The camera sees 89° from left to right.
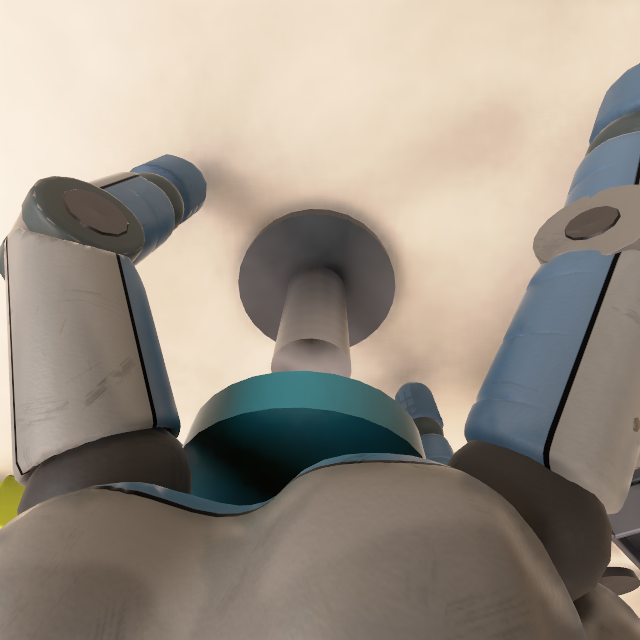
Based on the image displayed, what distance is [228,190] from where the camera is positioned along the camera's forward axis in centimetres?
14.1

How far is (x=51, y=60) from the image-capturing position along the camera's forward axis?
11.7 cm

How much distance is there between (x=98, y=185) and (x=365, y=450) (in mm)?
85

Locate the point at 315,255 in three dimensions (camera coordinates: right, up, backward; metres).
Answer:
(-0.002, 0.029, -0.148)

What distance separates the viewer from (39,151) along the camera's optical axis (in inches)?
5.27

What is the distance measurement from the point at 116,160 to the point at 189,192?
2.13 inches

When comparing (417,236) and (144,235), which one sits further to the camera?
(417,236)

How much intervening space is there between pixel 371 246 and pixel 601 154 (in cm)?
8.2

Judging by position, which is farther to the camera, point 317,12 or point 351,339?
point 351,339

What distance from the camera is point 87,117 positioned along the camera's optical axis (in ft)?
0.416

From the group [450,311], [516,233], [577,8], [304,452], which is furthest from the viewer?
[450,311]

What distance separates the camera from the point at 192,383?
8.15 inches

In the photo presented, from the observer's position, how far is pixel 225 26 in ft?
0.363

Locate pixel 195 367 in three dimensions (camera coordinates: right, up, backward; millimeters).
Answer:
(-76, -29, -199)

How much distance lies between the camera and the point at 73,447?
45 millimetres

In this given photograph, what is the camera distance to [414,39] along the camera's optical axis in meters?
0.111

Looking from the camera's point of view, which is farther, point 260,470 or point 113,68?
point 113,68

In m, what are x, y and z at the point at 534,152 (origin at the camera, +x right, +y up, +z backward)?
(0.085, 0.067, -0.130)

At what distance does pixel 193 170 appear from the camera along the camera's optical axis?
11.7cm

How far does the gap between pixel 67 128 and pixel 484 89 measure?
0.160 meters

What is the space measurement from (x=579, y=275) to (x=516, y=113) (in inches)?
3.92

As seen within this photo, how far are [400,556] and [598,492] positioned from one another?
37mm

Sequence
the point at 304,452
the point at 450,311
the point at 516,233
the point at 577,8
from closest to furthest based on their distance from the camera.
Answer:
the point at 304,452, the point at 577,8, the point at 516,233, the point at 450,311
